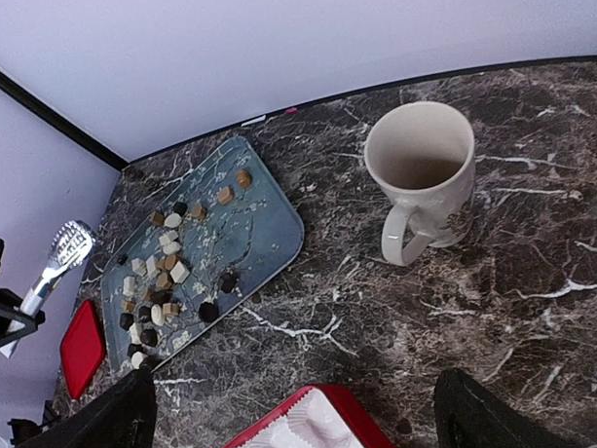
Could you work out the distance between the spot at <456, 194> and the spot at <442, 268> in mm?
120
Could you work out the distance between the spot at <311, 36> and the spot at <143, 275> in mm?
508
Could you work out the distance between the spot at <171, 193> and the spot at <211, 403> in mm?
404
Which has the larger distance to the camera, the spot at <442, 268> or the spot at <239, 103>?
spot at <239, 103>
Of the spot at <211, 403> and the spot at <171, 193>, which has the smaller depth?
spot at <211, 403>
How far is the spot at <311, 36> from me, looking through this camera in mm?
456
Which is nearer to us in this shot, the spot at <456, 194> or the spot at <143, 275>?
spot at <456, 194>
